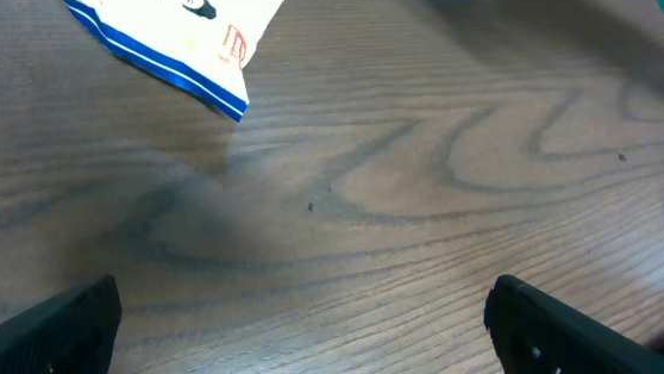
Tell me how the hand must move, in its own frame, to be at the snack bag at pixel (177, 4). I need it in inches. left 2.4 in / up 2.3 in / forward 5.2 in
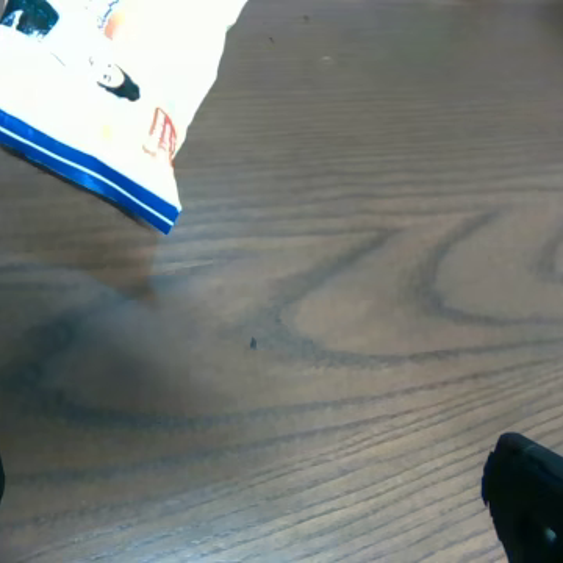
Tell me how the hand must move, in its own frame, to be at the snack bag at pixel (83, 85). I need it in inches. left 2.3 in / up 2.2 in / forward 5.1 in
